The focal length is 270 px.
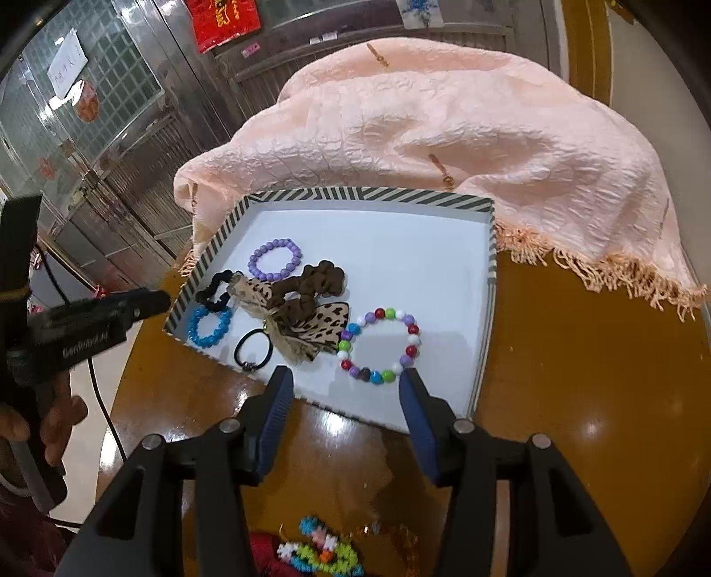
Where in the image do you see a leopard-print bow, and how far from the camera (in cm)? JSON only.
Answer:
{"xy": [307, 329], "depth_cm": 25.0}

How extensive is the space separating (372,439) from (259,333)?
0.506 ft

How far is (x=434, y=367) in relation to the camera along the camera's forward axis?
20.5 cm

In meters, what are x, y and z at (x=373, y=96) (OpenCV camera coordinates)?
(0.041, -0.294, 0.304)

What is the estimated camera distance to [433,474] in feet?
0.213

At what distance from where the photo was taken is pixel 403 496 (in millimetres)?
160

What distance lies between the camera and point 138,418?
0.864ft

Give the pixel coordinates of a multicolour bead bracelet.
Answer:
(378, 346)

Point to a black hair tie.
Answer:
[253, 349]

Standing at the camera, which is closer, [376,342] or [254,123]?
[376,342]

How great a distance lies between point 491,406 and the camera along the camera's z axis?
0.582ft

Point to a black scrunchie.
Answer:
(213, 291)

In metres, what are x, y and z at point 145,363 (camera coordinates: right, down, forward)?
(-0.288, 0.087, 0.311)

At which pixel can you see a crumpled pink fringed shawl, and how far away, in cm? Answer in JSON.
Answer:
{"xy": [445, 133], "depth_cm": 23.5}

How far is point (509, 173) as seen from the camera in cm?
22.0

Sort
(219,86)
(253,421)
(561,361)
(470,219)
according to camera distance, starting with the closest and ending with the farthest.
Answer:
(253,421) < (561,361) < (470,219) < (219,86)

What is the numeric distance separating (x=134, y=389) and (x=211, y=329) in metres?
0.173

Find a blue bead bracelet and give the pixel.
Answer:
(209,326)

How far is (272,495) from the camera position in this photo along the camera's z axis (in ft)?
0.601

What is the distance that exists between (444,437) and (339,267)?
214 mm

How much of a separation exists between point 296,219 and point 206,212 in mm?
139

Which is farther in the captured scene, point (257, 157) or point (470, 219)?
point (257, 157)

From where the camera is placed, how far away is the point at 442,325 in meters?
0.220
